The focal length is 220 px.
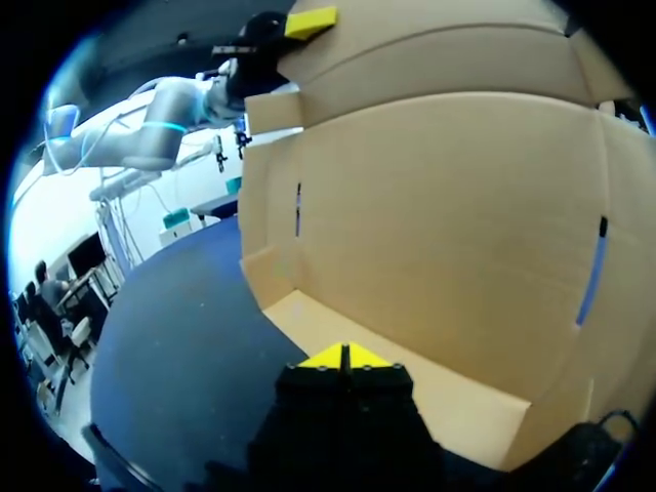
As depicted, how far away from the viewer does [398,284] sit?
11.2 centimetres

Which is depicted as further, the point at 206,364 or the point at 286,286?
the point at 286,286

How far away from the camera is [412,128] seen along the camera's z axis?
8.4 cm

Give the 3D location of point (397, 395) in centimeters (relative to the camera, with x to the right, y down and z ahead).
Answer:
(2.1, 5.0, 6.9)

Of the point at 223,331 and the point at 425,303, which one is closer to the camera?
the point at 425,303

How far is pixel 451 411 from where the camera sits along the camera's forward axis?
0.073 metres

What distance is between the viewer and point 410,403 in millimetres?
64

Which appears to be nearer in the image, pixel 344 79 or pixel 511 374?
pixel 511 374

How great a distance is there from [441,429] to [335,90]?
202 millimetres

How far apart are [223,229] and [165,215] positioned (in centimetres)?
240.8

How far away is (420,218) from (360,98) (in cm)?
8.3

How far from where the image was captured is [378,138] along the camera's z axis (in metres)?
0.100

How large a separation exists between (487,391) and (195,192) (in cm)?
299.3

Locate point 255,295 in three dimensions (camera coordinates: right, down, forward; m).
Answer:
(-0.070, 0.026, 0.160)

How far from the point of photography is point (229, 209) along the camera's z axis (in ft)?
3.479

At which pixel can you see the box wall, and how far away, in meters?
(441,227), 0.088 meters

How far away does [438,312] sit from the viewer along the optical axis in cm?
9.7

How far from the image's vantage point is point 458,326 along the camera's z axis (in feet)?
0.294
